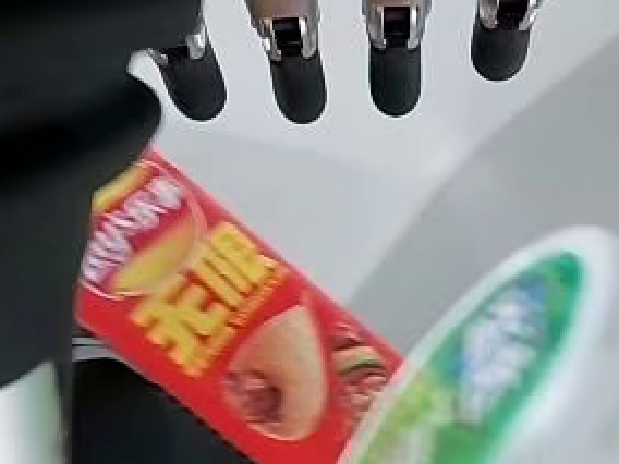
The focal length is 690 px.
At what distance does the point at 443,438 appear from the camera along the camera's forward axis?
0.450 ft

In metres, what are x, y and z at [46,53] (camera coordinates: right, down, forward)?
(-0.018, -0.012, 0.049)

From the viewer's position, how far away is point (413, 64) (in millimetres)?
175

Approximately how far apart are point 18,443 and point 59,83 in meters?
0.031

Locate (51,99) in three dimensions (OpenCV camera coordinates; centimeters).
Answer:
(-1.8, -1.0, 5.1)

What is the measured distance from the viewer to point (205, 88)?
0.181 metres

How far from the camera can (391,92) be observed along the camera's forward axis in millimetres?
184

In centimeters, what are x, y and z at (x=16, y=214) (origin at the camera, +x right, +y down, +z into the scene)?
(-2.1, -0.1, 5.3)

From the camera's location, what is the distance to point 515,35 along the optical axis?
0.541ft

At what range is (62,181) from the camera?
55mm

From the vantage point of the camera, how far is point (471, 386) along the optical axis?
0.139m

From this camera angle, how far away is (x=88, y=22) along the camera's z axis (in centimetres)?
5.0

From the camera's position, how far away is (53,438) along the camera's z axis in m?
0.067
